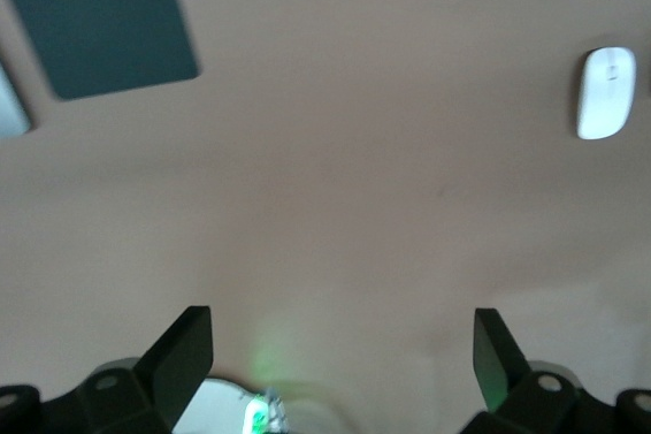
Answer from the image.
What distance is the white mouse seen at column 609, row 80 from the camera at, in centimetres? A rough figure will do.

The camera is 51 centimetres from the white mouse seen at column 609, row 80.

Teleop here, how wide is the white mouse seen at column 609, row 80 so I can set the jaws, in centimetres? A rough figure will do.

I'd put it at 7 centimetres.

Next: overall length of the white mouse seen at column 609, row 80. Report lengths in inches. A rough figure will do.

I'd say 4 inches.

